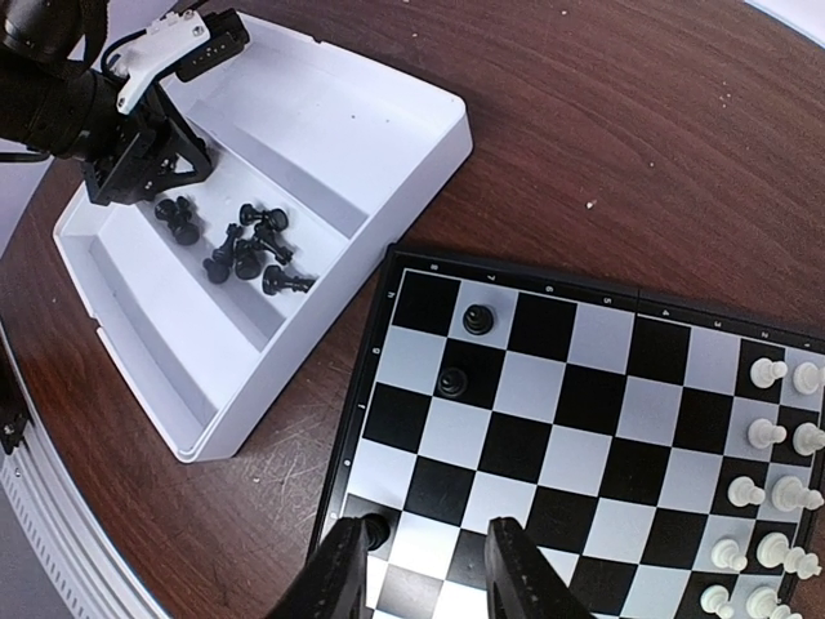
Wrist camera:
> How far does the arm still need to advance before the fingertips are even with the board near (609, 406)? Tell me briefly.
About 0.101 m, forward only.
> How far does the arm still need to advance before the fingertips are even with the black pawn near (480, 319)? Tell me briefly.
About 0.136 m, forward only.
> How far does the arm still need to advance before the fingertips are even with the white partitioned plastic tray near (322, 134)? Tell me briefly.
About 0.259 m, forward only.
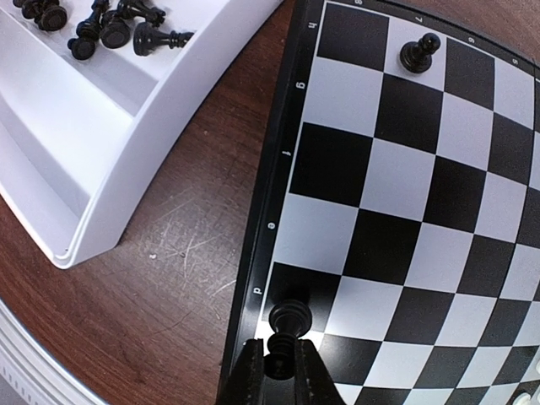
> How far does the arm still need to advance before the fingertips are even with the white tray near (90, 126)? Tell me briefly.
About 0.086 m, forward only.
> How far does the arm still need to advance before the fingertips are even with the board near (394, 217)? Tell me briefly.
About 0.045 m, forward only.
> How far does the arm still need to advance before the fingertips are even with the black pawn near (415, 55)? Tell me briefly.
About 0.061 m, forward only.
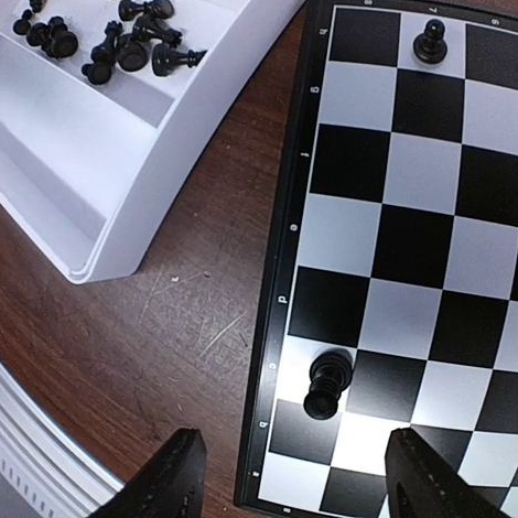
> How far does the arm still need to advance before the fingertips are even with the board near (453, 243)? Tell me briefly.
About 0.073 m, forward only.
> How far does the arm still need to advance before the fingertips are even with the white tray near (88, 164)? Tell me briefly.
About 0.143 m, forward only.
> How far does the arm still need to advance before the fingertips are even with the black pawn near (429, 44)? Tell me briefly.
About 0.100 m, forward only.
